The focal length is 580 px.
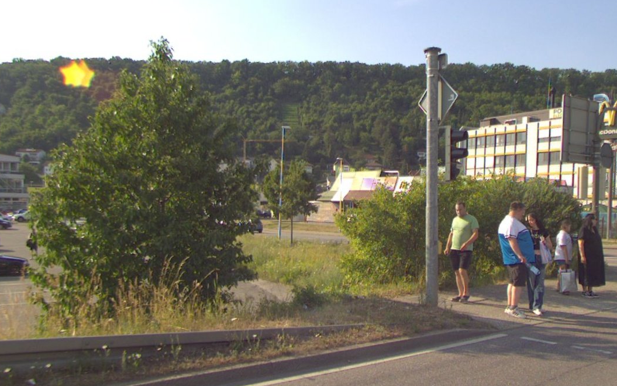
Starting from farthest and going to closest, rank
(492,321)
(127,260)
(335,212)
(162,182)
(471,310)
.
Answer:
(335,212)
(162,182)
(127,260)
(471,310)
(492,321)

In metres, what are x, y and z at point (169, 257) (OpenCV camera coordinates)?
(-2.27, 1.01, 9.50)

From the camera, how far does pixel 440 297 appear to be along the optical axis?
10.3 m

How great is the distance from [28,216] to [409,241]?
24.1 ft

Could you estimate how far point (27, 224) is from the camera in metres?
9.76

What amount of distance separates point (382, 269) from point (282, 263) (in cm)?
1626

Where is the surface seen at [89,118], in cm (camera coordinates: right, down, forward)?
(-348, -114, 939)

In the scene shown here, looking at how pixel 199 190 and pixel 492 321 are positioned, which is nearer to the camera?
pixel 492 321

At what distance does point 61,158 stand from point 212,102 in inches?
105

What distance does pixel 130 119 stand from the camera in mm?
9868

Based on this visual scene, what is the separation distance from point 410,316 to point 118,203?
4.60m

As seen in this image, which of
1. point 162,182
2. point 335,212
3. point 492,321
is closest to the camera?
point 492,321

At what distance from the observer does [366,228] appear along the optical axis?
12.1 meters

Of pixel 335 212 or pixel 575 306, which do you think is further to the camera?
pixel 335 212

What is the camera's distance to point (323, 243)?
34.9 m

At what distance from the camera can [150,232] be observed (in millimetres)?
9087

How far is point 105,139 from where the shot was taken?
950 centimetres

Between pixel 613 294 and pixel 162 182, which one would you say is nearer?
pixel 162 182

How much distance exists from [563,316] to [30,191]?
8.86 meters

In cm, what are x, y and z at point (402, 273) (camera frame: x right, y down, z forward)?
(200, 165, 1229)

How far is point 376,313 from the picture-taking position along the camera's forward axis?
319 inches

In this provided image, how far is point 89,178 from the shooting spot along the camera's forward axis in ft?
30.5

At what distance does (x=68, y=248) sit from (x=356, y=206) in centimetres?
607
